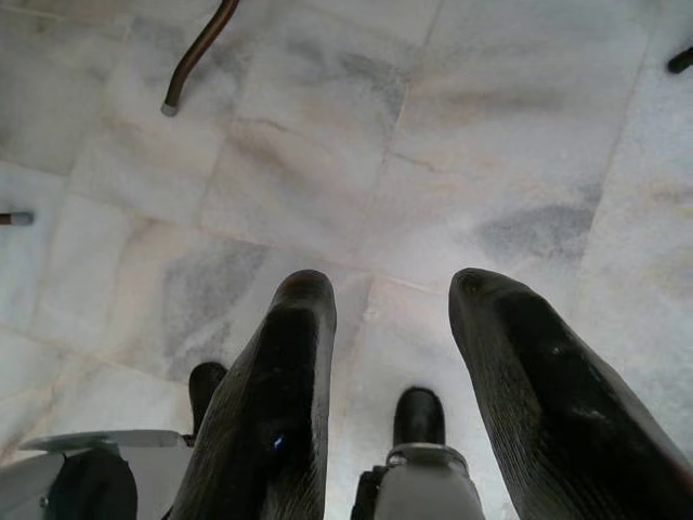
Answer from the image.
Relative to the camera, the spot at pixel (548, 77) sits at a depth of 67.7 centimetres.
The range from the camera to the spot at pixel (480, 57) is 69.9 centimetres.
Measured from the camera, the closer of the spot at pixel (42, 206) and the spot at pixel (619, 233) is the spot at pixel (619, 233).
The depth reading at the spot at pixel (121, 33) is 86.6 centimetres.
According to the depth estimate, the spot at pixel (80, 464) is 29.5 centimetres from the camera.
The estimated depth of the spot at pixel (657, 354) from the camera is 60.1 centimetres.
